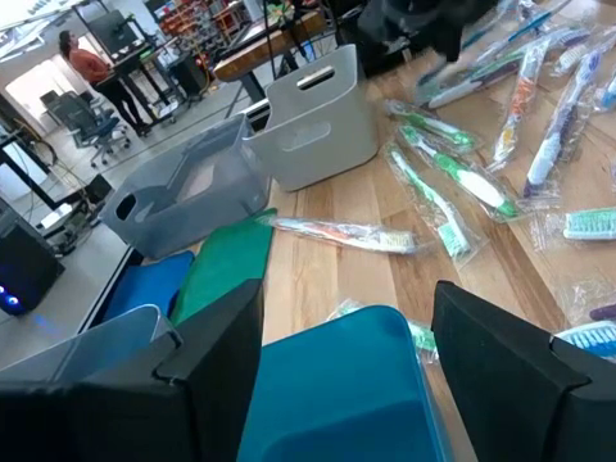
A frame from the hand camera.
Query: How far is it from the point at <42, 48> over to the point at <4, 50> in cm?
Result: 33 cm.
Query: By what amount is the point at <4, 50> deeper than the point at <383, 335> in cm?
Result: 384 cm.
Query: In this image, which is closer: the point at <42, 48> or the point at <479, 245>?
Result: The point at <479, 245>.
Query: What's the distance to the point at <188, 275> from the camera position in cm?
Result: 45 cm.
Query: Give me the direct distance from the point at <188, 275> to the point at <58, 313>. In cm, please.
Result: 296 cm.
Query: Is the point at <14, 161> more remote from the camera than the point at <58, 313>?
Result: Yep.
